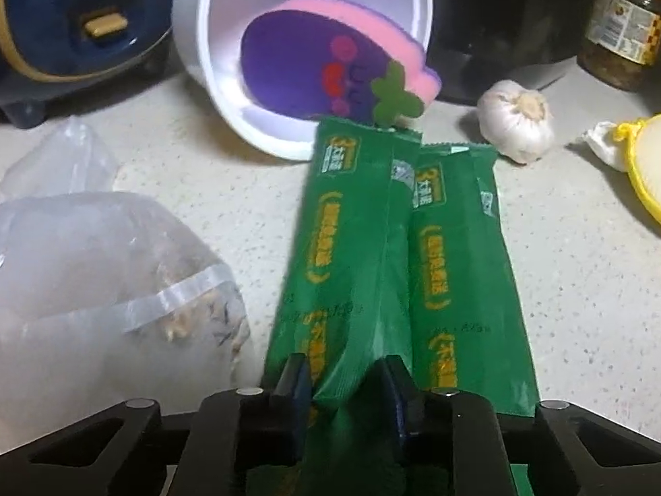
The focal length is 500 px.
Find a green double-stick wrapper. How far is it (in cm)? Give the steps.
Location: (401, 265)
Edge pixels: (279, 309), (528, 347)
Size in pixels = sqrt((528 - 279)^2 + (347 - 309)^2) = 252 px
Actual size: about 9.0 cm
Distance = focal length * actual size / size in pixels = 500 * 9.0 / 252 = 17.9 cm
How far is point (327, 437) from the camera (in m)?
0.14
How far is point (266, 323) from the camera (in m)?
0.19
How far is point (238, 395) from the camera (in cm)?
9.6
